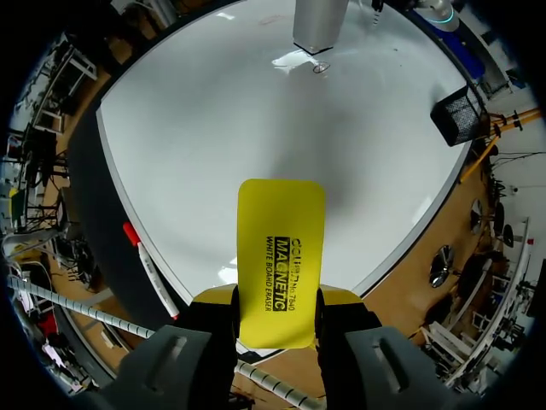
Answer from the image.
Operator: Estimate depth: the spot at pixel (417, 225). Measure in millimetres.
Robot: That's 199 mm.
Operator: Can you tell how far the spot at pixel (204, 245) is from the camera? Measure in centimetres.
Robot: Somewhere near 19.7 cm.
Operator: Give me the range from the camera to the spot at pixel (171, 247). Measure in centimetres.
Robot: The camera is 19.7 cm from the spot at pixel (171, 247).
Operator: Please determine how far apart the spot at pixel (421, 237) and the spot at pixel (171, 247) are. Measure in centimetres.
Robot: It comes to 35.4 cm.
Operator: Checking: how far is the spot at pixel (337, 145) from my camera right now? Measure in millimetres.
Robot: Somewhere near 196 mm.
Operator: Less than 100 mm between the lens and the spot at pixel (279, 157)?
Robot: no
